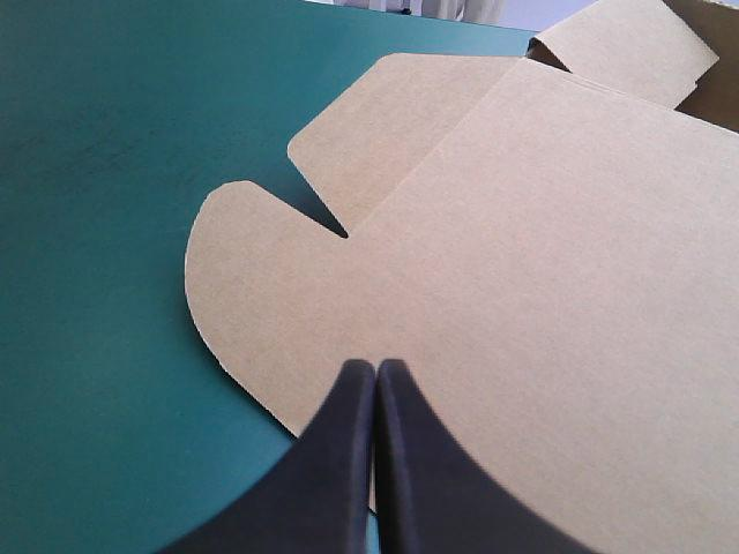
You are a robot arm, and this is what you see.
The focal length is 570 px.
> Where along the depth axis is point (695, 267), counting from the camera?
That's 291mm.
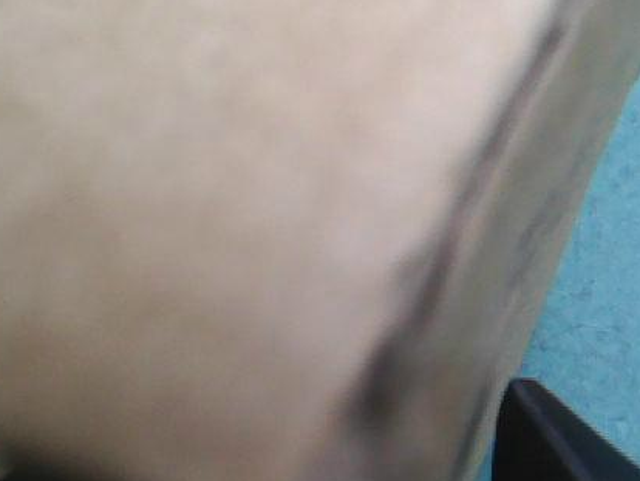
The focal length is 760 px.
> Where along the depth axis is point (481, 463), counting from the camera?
That's 209mm.
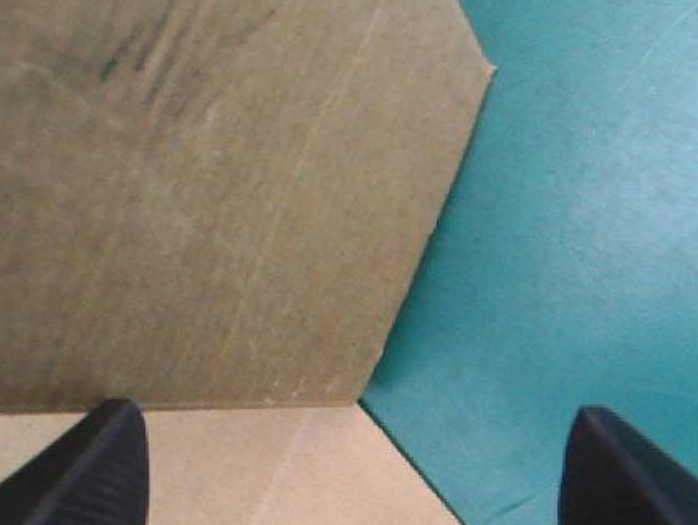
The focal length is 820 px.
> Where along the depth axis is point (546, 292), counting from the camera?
That's 225mm.
